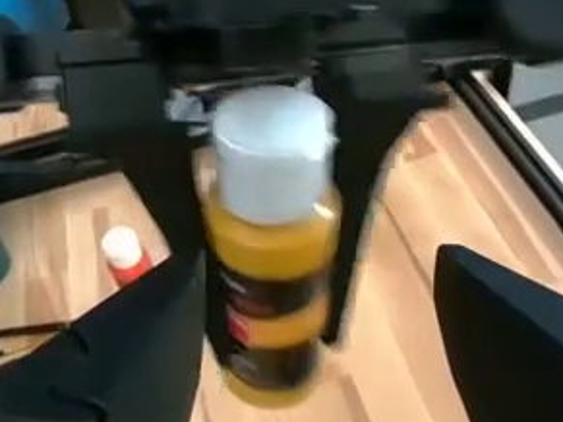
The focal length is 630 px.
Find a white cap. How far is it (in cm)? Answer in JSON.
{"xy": [271, 126], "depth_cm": 14.5}
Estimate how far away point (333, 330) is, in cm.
18.6
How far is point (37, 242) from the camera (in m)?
0.63
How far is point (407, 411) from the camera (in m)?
0.48
